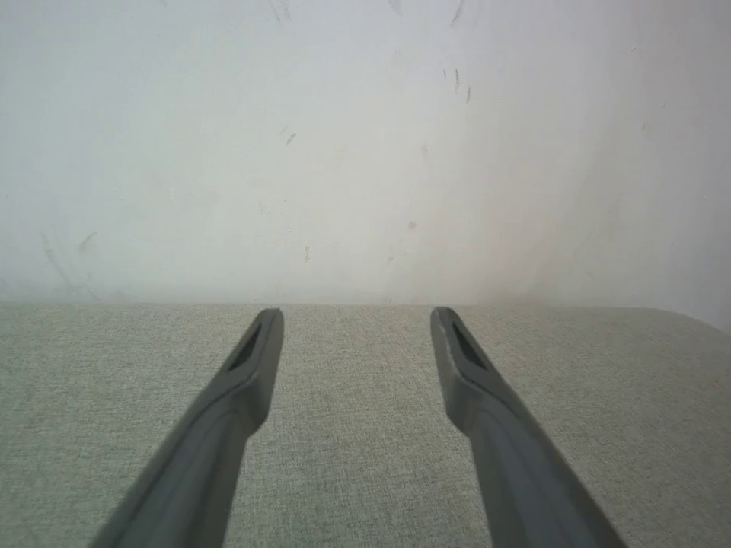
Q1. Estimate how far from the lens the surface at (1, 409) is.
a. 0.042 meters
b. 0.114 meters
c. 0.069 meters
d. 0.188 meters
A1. d.

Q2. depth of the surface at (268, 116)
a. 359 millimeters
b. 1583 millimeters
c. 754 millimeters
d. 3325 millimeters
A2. a.

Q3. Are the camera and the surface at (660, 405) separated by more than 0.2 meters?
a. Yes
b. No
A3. a.

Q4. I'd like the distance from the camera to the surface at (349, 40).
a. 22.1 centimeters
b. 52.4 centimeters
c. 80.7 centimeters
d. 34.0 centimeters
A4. d.

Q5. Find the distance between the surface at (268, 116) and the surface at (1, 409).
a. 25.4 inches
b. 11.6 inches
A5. b.

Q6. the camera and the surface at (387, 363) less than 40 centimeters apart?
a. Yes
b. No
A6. a.

